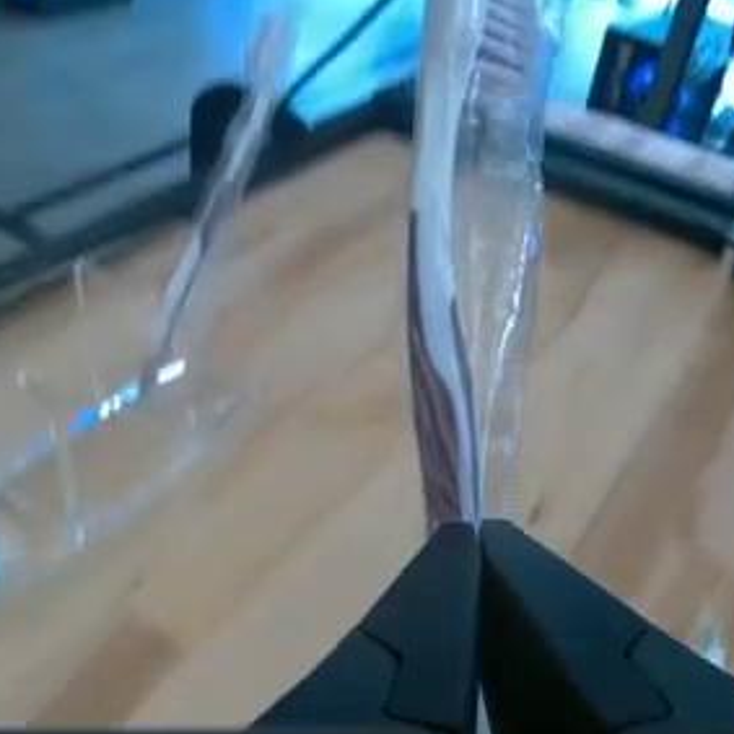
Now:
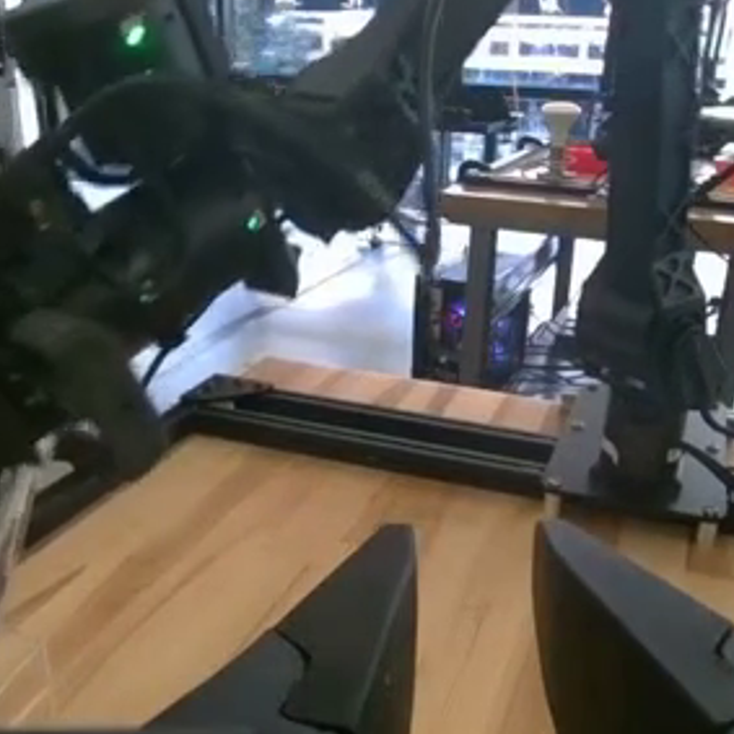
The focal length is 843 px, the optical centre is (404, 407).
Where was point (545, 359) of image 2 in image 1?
[724, 144]
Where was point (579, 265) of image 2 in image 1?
out of view
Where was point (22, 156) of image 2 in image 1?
out of view
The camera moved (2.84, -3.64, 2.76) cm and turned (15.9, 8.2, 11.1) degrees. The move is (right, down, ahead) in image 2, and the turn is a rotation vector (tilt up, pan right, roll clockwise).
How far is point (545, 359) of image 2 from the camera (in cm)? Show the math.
In image 1: (724, 144)
Lens distortion: small
With the camera's turn undone = (724, 144) rotated by (-15.9, -8.2, -11.1) degrees = (550, 350)
Shift in y = 350 - 359 = -9 px, too small to triangulate
Depth by eye: about 266.4 cm
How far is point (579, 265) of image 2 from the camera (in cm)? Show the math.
In image 1: out of view, so can't triangulate
Depth by eye: about 302.6 cm
